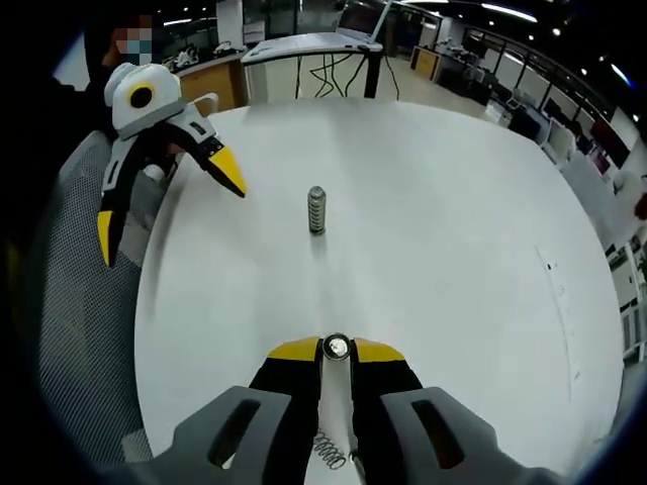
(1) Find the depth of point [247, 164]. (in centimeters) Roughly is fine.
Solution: 28 centimeters.
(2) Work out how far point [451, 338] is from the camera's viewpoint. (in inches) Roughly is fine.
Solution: 7 inches.
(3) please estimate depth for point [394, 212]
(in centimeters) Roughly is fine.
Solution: 24 centimeters.
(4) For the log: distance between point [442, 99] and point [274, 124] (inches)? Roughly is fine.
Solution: 147 inches.
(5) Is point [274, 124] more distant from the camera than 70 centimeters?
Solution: No.
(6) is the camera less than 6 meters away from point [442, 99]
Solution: Yes.
